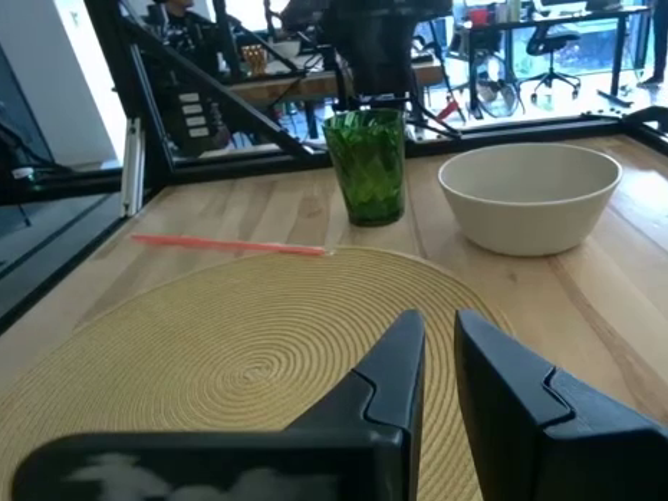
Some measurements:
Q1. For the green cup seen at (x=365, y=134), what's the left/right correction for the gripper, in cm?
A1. left 4.8

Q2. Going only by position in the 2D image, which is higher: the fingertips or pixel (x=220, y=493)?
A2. the fingertips

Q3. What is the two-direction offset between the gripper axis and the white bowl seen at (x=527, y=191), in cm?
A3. right 12.5 and down 5.9

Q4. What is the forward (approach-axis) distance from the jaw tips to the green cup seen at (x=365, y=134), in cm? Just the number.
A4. 37.3

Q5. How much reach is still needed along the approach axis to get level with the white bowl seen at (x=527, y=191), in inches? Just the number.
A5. 16.1

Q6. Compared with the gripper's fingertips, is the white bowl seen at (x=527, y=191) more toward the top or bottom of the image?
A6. top

